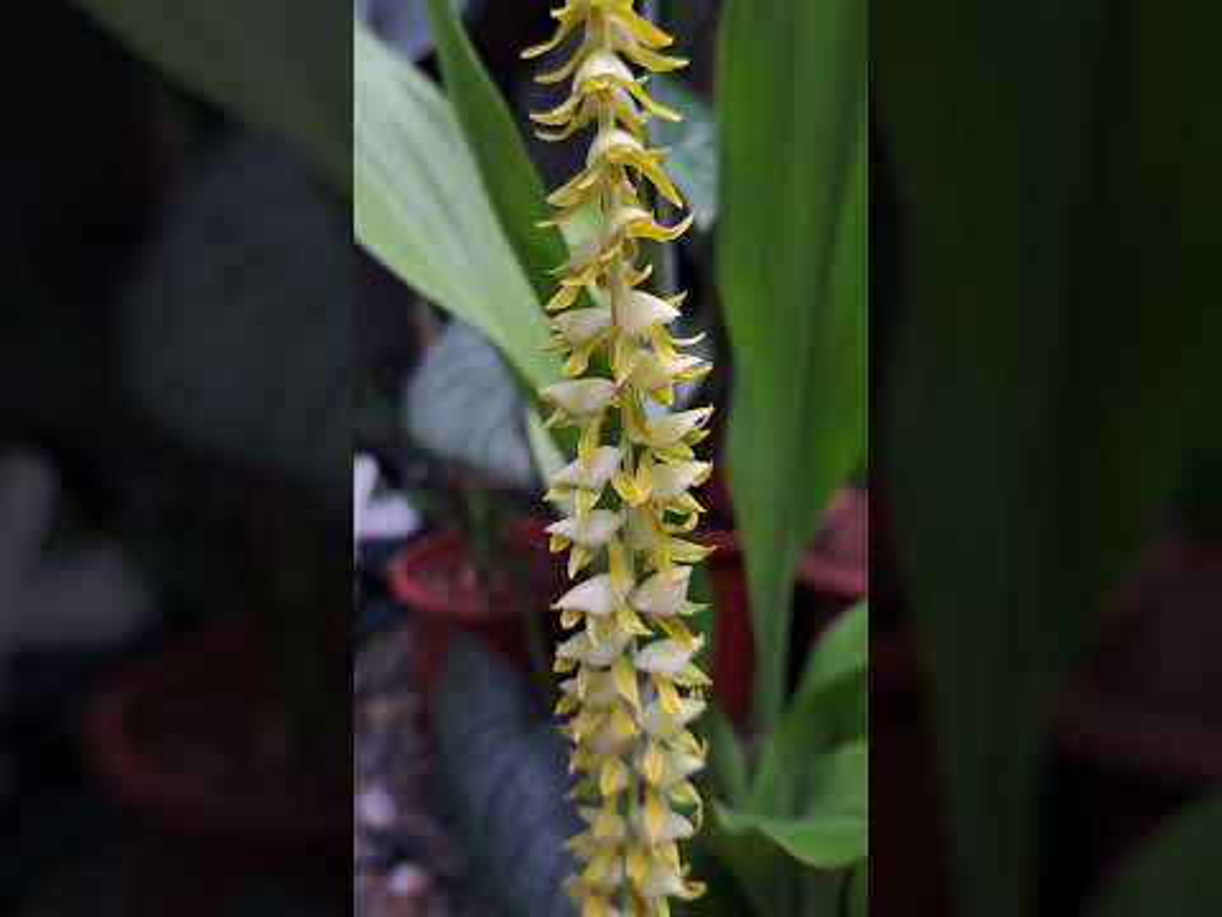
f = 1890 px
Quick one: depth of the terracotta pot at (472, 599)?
81.9 cm

